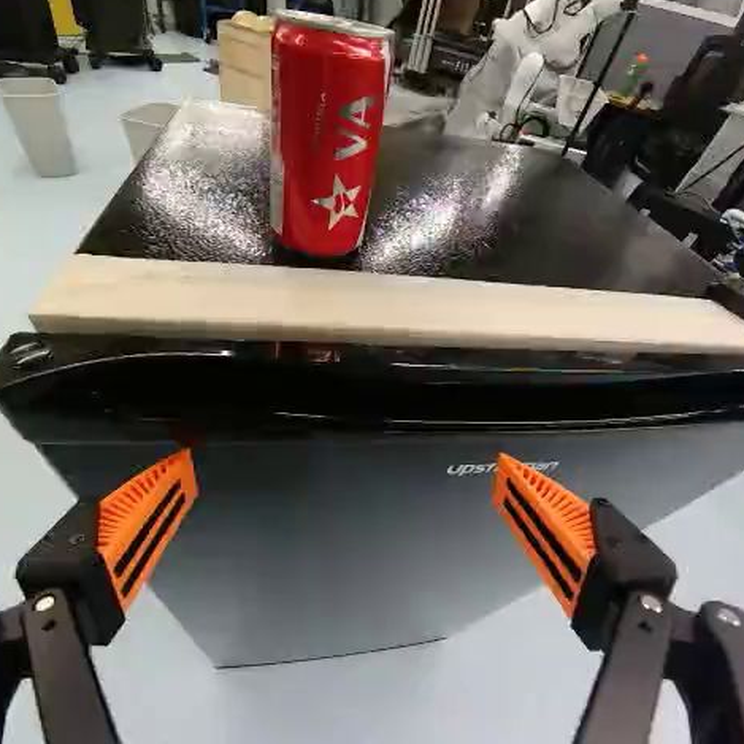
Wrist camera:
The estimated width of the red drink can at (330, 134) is 2.1 inches.
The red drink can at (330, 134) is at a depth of 7.3 inches.
